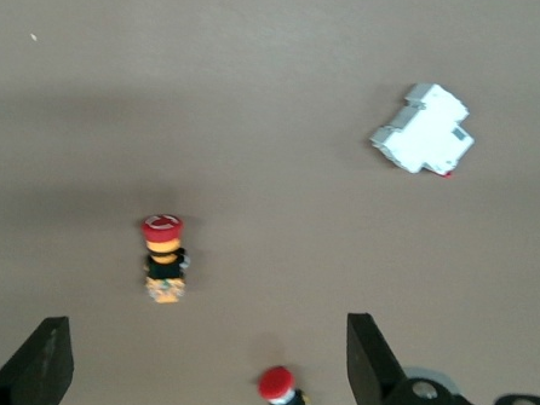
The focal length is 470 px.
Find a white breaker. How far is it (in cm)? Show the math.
Position in the image: (424, 129)
Edge pixels: (399, 167), (457, 99)
Apparent size = √((457 − 399)² + (167 − 99)²) = 89 px
Physical size ≈ 8.1 cm
Distance = focal length × physical size ÷ apparent size = 470 × 8.1 ÷ 89 = 42.8 cm
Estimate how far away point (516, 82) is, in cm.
46.5
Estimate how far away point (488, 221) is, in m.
0.490
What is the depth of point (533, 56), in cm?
46.2
